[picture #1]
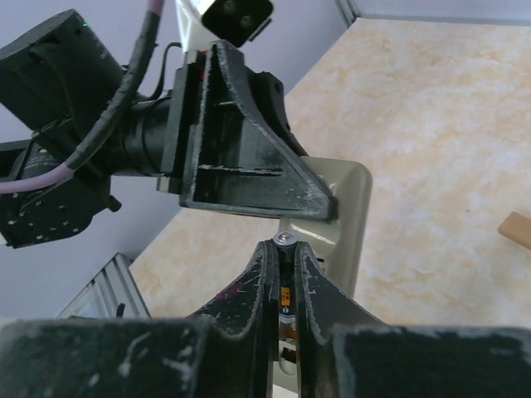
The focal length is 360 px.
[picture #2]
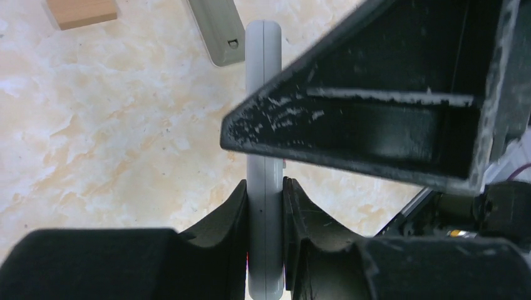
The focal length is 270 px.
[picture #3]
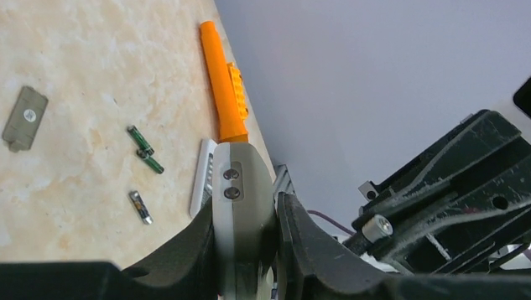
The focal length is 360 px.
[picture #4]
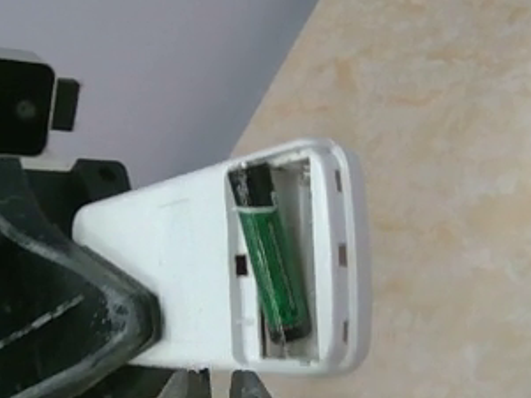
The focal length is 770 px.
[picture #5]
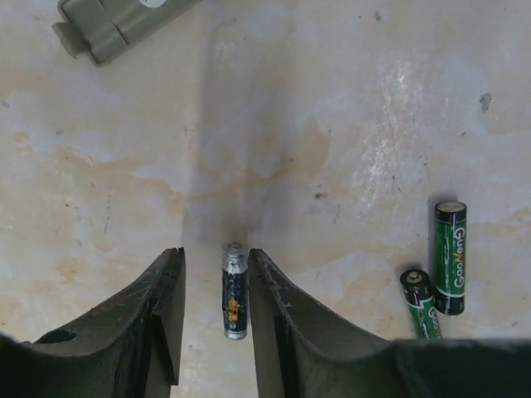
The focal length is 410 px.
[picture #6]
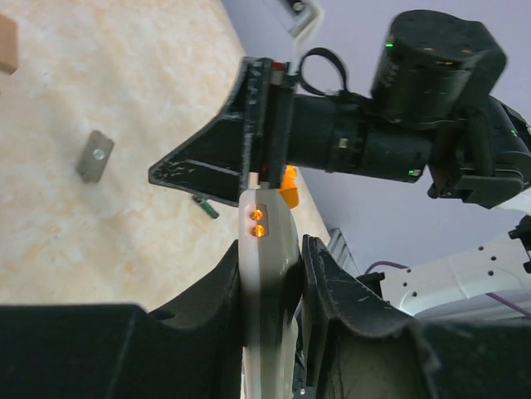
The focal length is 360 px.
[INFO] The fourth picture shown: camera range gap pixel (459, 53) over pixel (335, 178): 54.4 centimeters.
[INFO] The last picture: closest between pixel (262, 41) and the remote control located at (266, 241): The remote control located at (266, 241).
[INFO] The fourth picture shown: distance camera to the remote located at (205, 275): 19.4 centimeters.
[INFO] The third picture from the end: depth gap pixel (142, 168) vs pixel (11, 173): 55.3 centimeters.
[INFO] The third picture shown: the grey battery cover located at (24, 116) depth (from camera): 30.8 centimeters.
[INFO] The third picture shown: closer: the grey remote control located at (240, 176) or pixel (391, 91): The grey remote control located at (240, 176).
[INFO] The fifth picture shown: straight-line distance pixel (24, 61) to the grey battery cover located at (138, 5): 4.7 centimeters.
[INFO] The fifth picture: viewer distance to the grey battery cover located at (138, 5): 12.6 centimeters.
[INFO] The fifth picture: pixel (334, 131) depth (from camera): 14.1 centimeters.
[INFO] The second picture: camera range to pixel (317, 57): 9.0 centimeters.
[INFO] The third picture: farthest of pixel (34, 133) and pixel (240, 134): Pixel (240, 134).
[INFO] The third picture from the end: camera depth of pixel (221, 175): 19.0 centimeters.
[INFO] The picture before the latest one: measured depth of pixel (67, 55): 13.3 centimeters.
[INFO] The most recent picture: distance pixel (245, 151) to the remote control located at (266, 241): 14.5 centimeters.
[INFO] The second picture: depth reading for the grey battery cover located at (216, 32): 29.2 centimeters.
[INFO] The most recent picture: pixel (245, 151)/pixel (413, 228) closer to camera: Pixel (245, 151).
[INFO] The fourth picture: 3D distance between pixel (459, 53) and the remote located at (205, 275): 56.9 centimeters.
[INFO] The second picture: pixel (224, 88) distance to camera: 31.3 centimeters.
